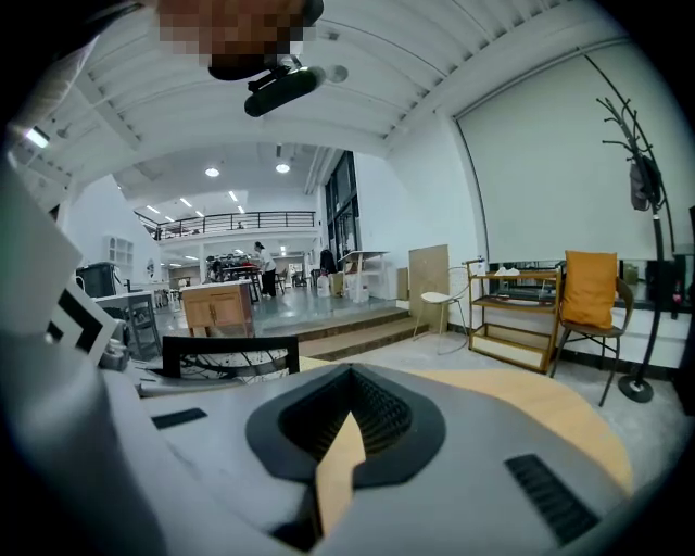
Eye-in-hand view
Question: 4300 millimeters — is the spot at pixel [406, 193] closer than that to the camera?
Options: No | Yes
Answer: Yes

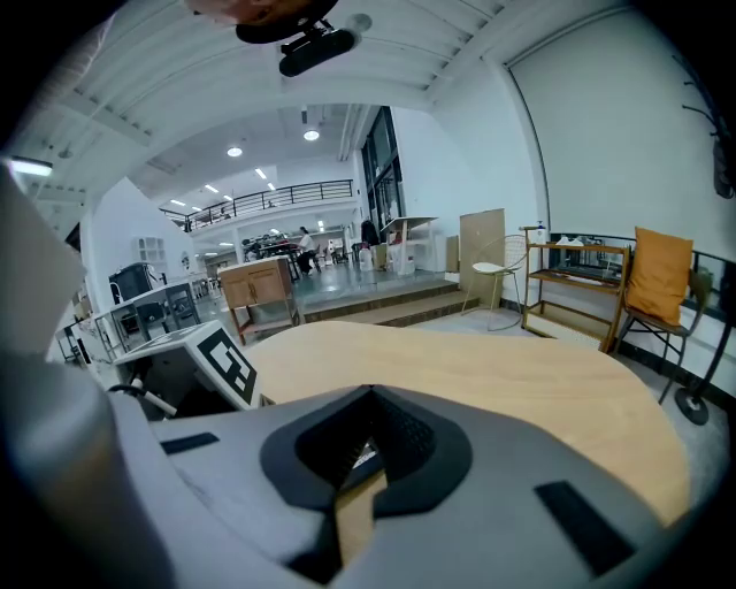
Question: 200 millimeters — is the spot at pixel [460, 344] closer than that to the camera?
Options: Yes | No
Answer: No

